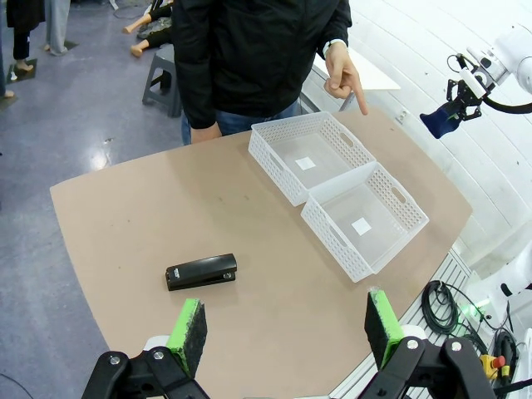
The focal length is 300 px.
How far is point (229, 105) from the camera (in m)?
0.754
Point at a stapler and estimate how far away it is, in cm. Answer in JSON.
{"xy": [201, 271], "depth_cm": 46.5}
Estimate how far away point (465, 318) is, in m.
0.863
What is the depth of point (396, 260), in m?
0.694
